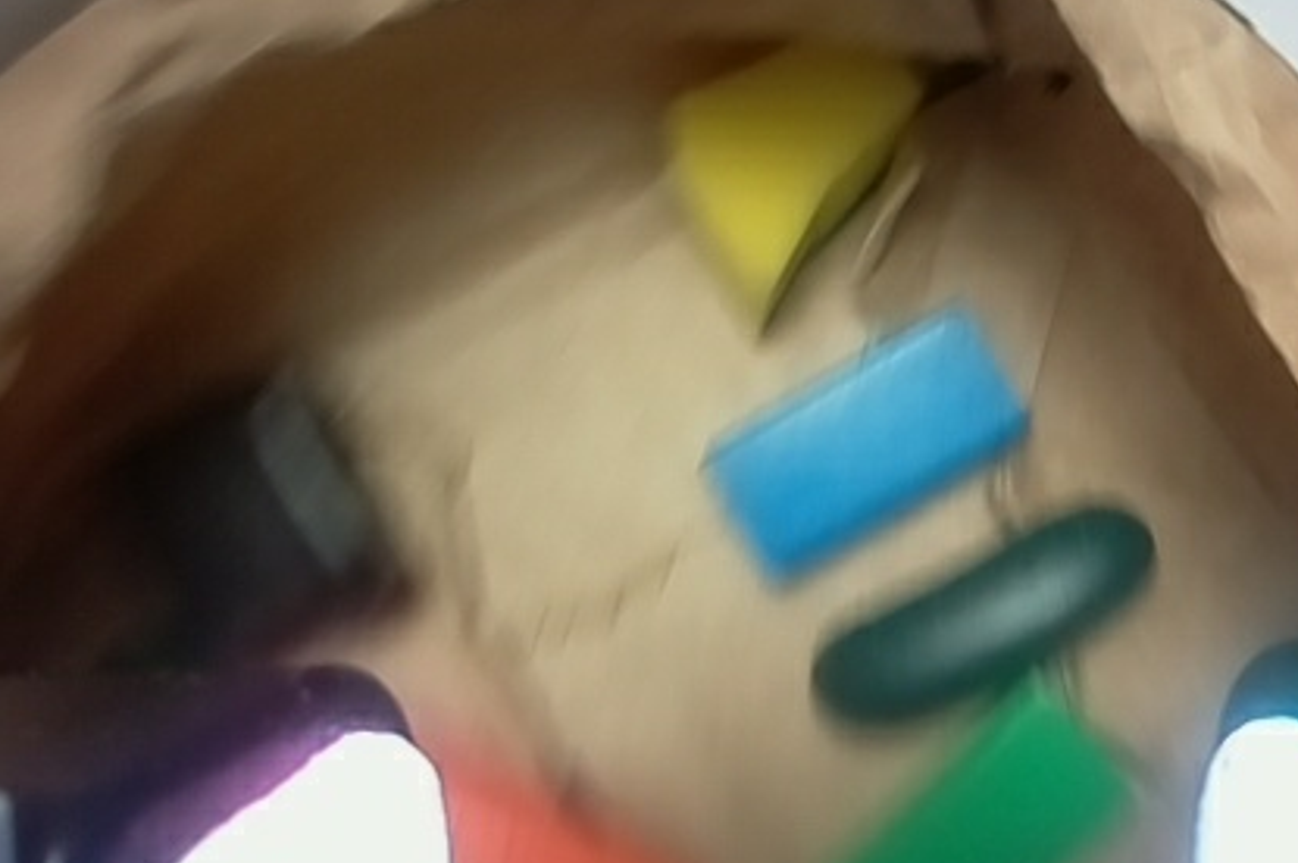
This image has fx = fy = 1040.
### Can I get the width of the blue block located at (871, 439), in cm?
3.0

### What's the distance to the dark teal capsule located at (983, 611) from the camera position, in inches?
7.2

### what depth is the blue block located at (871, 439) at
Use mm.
196

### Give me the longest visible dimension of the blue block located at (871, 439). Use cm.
5.9

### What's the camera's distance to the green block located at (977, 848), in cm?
17.8

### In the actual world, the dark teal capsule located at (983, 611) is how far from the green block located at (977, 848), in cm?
4.1

